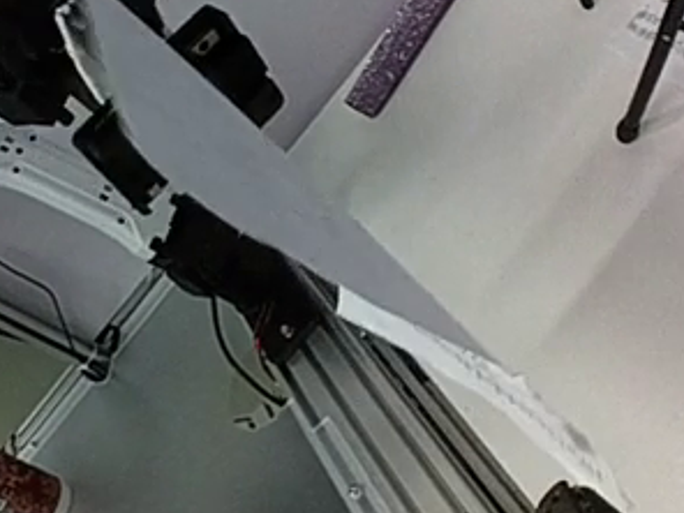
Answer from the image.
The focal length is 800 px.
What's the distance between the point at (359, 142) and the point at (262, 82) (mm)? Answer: 472
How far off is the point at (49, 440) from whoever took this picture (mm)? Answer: 1011
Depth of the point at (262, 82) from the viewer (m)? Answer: 0.412
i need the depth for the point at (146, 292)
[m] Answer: 0.997
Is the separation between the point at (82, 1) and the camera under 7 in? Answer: No.
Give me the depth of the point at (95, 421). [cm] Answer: 95.5
